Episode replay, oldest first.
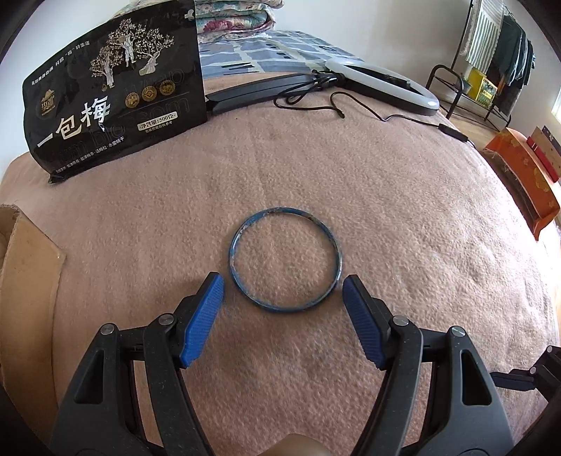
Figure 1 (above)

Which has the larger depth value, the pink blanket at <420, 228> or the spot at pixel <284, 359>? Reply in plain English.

Of the pink blanket at <420, 228> and the spot at pixel <284, 359>, the one farther from the camera is the pink blanket at <420, 228>.

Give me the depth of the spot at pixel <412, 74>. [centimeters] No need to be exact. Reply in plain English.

The camera is separated from the spot at pixel <412, 74> by 131 cm.

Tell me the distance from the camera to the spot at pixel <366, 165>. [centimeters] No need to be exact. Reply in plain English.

The z-distance from the camera to the spot at pixel <366, 165> is 19 cm.

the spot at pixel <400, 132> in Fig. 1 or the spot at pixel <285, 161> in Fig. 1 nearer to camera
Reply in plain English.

Weighing the spot at pixel <400, 132> in Fig. 1 against the spot at pixel <285, 161> in Fig. 1 for camera distance, the nearer is the spot at pixel <285, 161> in Fig. 1.

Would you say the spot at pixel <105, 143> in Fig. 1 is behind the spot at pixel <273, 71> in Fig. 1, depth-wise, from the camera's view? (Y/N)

N

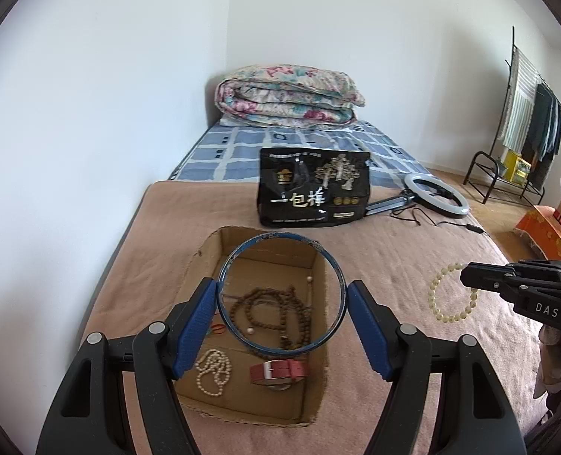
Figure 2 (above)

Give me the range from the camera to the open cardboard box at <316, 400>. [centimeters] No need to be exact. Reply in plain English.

The open cardboard box at <316, 400> sits 18 cm from the camera.

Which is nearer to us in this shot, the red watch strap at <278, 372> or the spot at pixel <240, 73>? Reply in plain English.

For the red watch strap at <278, 372> versus the spot at pixel <240, 73>, closer to the camera is the red watch strap at <278, 372>.

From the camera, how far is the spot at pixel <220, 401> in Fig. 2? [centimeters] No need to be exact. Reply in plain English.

From the look of it, the spot at pixel <220, 401> in Fig. 2 is 20 cm from the camera.

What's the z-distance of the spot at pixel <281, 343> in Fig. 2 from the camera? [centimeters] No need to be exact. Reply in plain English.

The distance from the camera to the spot at pixel <281, 343> in Fig. 2 is 27 cm.

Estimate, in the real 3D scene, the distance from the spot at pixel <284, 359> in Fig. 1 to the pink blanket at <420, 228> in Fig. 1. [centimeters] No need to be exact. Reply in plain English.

The distance from the spot at pixel <284, 359> in Fig. 1 to the pink blanket at <420, 228> in Fig. 1 is 14 cm.

